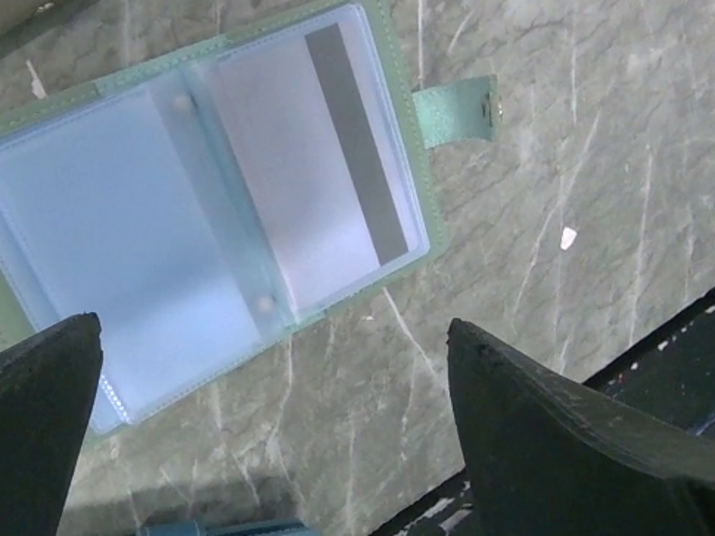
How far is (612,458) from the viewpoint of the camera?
0.248 ft

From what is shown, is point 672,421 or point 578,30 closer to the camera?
point 578,30

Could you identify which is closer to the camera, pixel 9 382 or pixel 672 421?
pixel 9 382

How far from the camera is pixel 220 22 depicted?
198 mm

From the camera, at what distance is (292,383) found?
9.37 inches

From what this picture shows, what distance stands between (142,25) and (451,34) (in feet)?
0.375

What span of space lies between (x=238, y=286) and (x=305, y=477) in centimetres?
8.9

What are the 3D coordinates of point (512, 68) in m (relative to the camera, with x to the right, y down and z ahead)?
(0.061, -0.079, 0.257)

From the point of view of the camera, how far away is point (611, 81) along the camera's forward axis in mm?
283

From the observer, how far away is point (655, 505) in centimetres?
6.6

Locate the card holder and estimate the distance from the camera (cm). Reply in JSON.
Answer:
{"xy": [173, 205], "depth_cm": 19.3}

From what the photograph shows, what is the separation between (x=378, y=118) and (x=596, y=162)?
118mm

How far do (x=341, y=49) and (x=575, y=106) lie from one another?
0.118 metres

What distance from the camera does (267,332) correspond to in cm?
21.8

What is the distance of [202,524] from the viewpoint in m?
0.214

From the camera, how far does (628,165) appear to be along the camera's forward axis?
0.981 feet

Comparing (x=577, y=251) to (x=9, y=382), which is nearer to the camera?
(x=9, y=382)

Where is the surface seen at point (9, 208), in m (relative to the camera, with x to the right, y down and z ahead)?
(-0.098, -0.017, 0.171)
